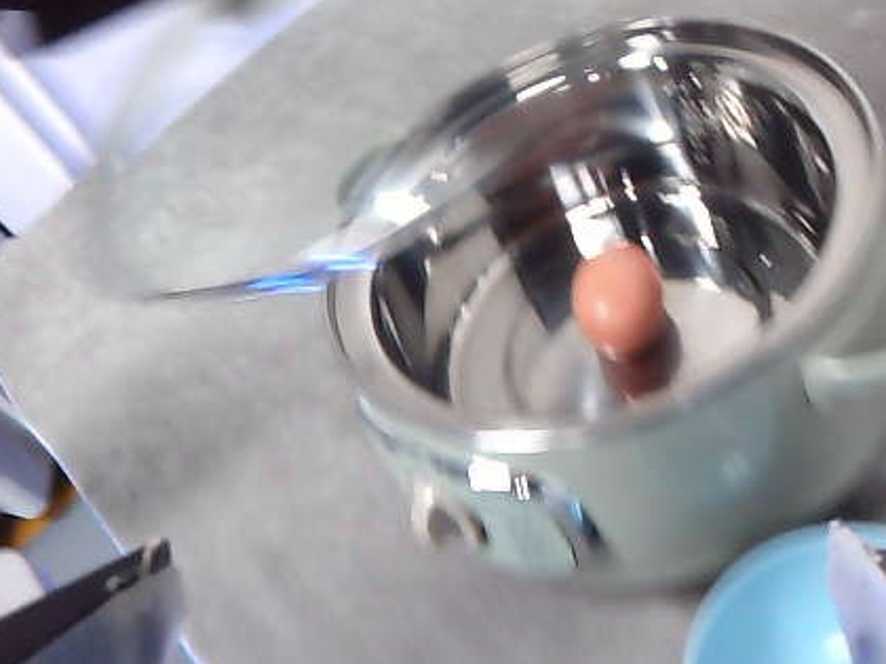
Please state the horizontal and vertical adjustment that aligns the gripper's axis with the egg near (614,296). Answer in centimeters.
right by 4.5 and down by 4.4
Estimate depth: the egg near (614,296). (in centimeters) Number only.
42.2
